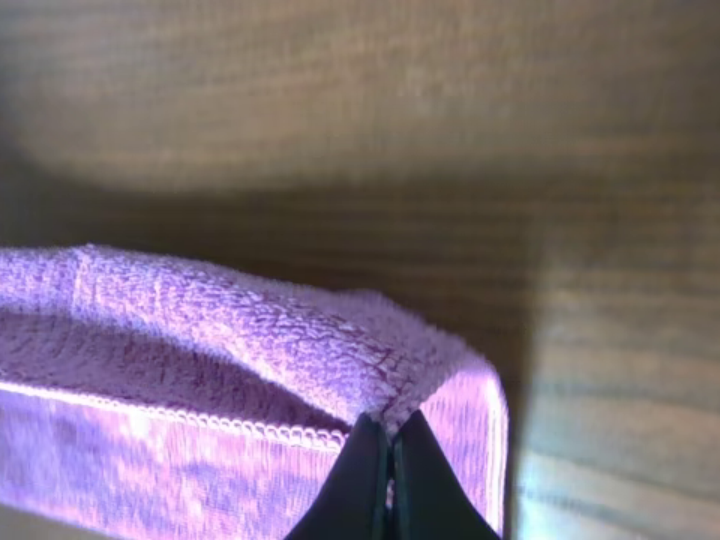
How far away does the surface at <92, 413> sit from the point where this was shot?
21.6 centimeters

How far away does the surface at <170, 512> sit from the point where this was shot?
20.7 centimeters

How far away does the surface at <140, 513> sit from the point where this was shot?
21.4 centimeters

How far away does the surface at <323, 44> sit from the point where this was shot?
17.4 centimeters

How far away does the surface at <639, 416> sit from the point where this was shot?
13.7 centimeters

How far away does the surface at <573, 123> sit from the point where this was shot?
14.0 centimeters

